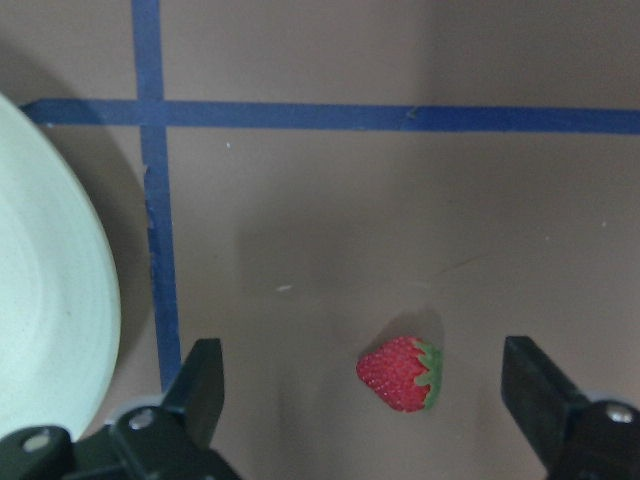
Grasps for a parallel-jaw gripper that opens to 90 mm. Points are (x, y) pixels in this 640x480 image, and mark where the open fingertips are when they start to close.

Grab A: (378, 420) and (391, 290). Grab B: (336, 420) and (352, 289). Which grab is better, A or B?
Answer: A

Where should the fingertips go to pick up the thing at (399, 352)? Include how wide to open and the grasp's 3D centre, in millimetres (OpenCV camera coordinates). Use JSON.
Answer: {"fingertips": [[372, 407], [423, 304]], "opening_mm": 55, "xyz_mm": [30, 53, 208]}

